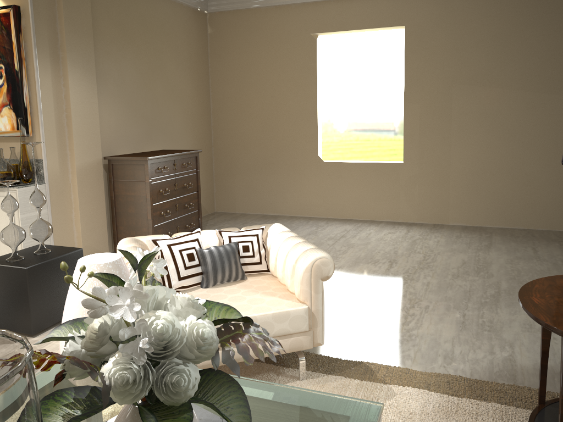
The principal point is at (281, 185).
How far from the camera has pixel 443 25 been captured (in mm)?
4593

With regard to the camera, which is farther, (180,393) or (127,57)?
(127,57)

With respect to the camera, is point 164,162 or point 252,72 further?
point 252,72

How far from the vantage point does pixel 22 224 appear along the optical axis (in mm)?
3263

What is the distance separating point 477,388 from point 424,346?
0.41 meters

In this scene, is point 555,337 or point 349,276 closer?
point 555,337

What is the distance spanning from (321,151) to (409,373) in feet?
11.4

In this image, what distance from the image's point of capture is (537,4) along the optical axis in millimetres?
4299

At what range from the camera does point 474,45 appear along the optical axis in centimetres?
453

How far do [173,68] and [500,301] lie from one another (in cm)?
360

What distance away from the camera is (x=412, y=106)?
189 inches

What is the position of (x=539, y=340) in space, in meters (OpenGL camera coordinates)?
(1.24, -0.75, -2.35)

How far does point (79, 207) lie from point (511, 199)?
3.80 meters

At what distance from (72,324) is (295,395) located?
6738mm

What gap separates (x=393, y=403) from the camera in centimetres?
184

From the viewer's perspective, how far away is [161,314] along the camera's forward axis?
1.01 meters

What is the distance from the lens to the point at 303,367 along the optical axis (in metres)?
2.01

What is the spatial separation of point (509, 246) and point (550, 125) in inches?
49.0

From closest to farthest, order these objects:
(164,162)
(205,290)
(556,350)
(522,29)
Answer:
(205,290) < (556,350) < (164,162) < (522,29)

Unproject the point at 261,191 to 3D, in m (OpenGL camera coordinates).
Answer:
(-0.23, -0.07, -5.51)

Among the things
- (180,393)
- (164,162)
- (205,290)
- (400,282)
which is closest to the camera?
(180,393)

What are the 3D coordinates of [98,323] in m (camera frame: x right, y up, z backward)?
(-0.38, -0.29, -1.00)

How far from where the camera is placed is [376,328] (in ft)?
8.26
